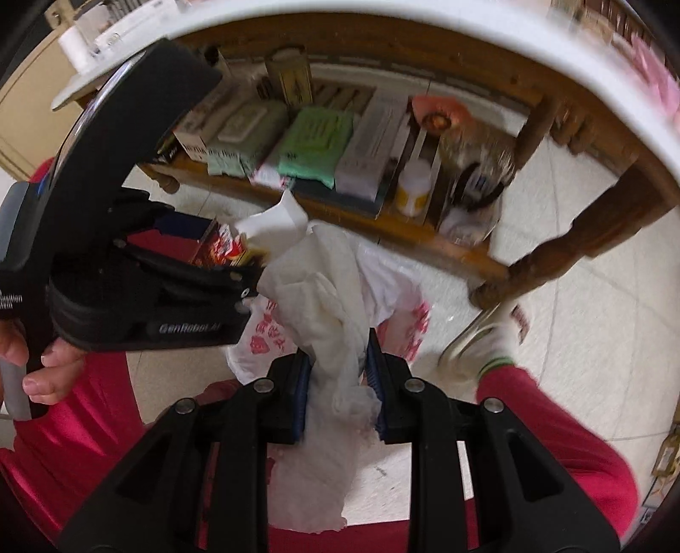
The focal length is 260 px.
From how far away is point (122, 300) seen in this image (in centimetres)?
6.0

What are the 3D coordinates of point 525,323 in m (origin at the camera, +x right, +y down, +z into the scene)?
(0.368, 0.100, 0.418)

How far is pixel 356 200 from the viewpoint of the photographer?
0.397m

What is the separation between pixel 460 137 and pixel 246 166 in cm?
40.3

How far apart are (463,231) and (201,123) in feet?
1.641

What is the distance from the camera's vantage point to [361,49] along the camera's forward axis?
77.9 cm

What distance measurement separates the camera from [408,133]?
1.448ft

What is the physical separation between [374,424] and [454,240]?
0.360 metres

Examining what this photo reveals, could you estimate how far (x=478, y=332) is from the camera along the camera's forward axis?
46.3cm

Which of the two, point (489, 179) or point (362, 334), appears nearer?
point (362, 334)

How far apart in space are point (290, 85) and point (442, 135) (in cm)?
30.4

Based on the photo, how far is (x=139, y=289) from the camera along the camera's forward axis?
0.071 meters

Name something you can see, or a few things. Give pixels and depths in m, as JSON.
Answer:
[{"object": "crumpled white paper tissue", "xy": [327, 298], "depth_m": 0.102}]

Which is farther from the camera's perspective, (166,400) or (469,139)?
(166,400)

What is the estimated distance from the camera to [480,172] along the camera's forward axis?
0.306 meters

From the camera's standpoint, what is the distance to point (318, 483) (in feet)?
0.229

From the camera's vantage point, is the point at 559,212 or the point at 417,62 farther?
the point at 417,62

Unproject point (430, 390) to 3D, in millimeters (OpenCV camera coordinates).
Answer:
(28, 36, 72)
